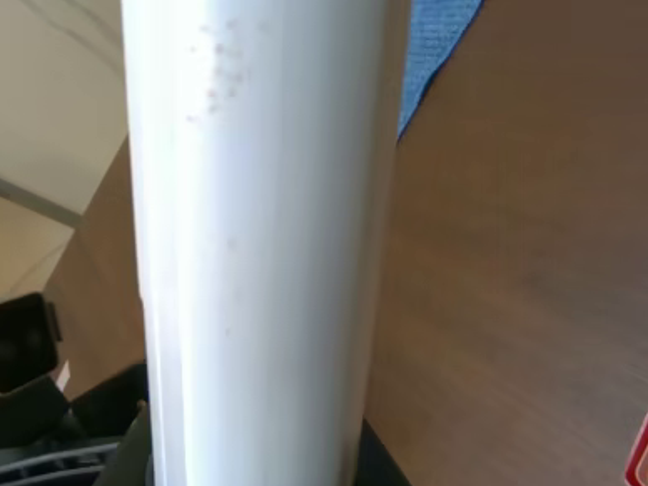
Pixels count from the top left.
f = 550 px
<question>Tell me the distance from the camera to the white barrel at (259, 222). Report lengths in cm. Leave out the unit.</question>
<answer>5.5</answer>
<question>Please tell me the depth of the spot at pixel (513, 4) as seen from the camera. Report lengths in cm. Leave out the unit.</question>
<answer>43.8</answer>
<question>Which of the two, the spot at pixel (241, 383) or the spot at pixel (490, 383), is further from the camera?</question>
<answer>spot at pixel (490, 383)</answer>
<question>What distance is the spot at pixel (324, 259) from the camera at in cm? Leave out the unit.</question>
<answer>5.8</answer>
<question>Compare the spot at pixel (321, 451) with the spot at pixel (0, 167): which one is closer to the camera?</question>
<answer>spot at pixel (321, 451)</answer>
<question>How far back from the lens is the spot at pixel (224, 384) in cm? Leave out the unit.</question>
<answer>6.1</answer>
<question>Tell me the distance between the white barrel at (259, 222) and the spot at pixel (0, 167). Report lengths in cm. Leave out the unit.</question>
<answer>144.4</answer>
